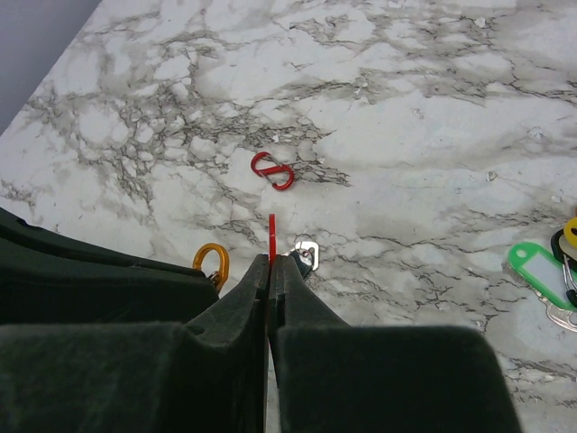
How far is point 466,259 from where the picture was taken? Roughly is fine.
24 cm
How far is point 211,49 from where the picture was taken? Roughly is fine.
43 cm
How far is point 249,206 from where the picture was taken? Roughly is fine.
32 cm
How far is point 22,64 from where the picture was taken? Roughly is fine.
56 cm
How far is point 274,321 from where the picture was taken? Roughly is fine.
8 cm
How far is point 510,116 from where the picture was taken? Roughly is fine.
26 cm
